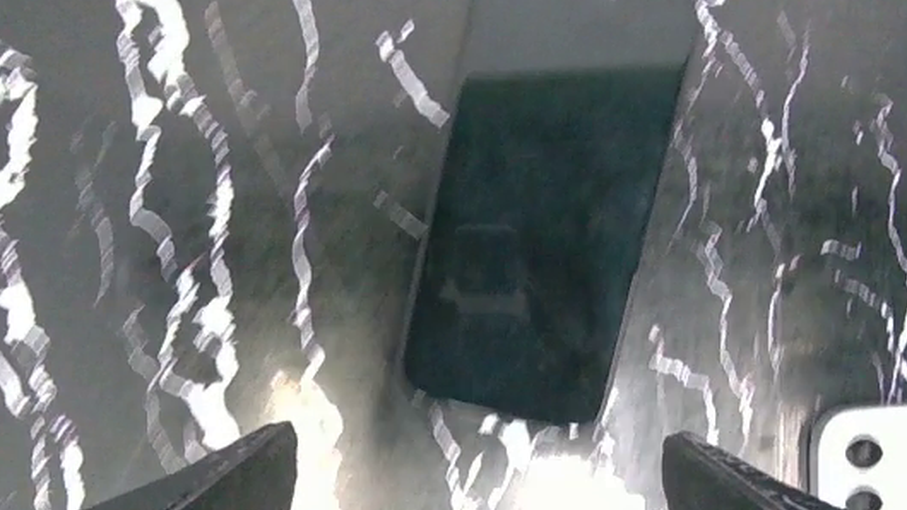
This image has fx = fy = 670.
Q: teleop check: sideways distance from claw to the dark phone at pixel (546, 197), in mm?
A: right 21 millimeters
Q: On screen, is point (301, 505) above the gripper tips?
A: no
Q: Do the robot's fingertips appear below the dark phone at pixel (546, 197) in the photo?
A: yes
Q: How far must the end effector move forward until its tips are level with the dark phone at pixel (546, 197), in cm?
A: about 10.0 centimeters
